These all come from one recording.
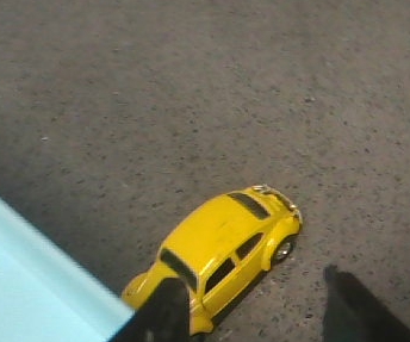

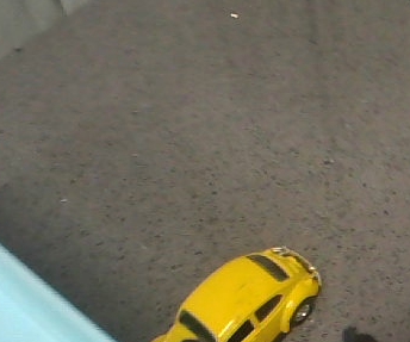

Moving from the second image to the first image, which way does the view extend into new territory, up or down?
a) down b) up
a
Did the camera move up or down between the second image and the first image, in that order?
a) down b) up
a
